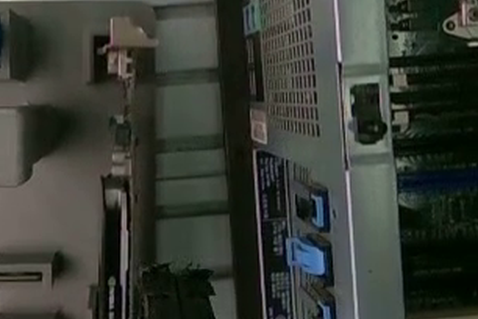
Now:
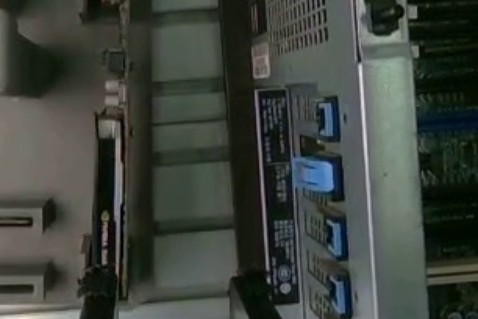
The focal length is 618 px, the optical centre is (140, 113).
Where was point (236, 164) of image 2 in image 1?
[235, 218]
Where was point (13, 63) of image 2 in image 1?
[28, 157]
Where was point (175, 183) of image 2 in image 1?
[177, 234]
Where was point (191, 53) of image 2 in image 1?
[192, 111]
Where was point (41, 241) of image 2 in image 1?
[50, 294]
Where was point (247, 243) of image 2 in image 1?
[245, 292]
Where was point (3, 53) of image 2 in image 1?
[20, 151]
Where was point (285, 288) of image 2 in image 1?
out of view
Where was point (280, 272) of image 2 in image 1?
out of view
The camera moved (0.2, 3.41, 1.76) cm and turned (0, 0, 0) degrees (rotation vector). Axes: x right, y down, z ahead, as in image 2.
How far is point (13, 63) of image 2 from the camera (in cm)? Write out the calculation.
Same point in image 1: (28, 157)
Lens distortion: small
Corrected for the turn = (28, 157) rotated by (0, 0, 0) degrees = (28, 157)
Shift in y = 157 - 63 = 94 px
Pixels from centre = 157 - 113 = 44 px
Depth = (focal length × move down - pixels from centre × move ahead) / shift = (618 × 3.41 - 44 × 1.76) / 94 = (2107.38 - 77.44) / 94 = 2029.94 / 94 = 21.6 cm
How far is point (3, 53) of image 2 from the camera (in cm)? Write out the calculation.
Same point in image 1: (20, 151)
Lens distortion: small
Corrected for the turn = (20, 151) rotated by (0, 0, 0) degrees = (20, 151)
Shift in y = 151 - 53 = 98 px
Pixels from centre = 151 - 113 = 38 px
Depth = (focal length × move down - pixels from centre × move ahead) / shift = (618 × 3.41 - 38 × 1.76) / 98 = (2107.38 - 66.88) / 98 = 2040.5 / 98 = 20.8 cm
